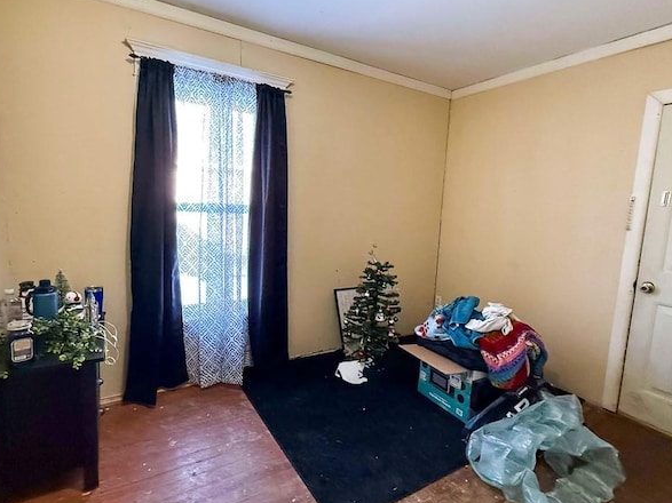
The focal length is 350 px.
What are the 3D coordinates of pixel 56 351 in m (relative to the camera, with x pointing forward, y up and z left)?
(1.58, -0.45, 1.25)

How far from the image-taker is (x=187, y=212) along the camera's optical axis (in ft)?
7.79

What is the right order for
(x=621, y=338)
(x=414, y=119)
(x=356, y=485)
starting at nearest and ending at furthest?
1. (x=356, y=485)
2. (x=621, y=338)
3. (x=414, y=119)

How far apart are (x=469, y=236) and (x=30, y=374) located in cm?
334

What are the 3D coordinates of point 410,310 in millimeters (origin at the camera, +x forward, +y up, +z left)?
(3692, -615, -776)

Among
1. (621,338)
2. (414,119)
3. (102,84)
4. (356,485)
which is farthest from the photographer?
(414,119)

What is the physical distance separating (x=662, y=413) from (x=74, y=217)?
389 cm

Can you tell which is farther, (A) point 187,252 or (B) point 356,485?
(A) point 187,252

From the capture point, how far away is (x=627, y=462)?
200 centimetres

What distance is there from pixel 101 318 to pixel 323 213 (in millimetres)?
1749

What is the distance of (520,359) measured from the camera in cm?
218

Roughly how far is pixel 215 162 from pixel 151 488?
190cm

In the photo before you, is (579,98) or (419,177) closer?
(579,98)

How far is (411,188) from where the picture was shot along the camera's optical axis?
3502mm

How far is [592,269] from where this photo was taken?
8.51 feet

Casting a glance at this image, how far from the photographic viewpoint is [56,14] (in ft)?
6.36

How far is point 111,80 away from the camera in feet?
6.91

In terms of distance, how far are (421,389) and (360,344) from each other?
0.58 meters

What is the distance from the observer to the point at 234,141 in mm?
2499

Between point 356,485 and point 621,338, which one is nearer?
point 356,485

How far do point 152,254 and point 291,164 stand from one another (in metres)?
1.23

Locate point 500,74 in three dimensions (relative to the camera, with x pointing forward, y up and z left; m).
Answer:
(3.10, 1.55, -1.44)

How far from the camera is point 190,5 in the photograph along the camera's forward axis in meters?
2.20
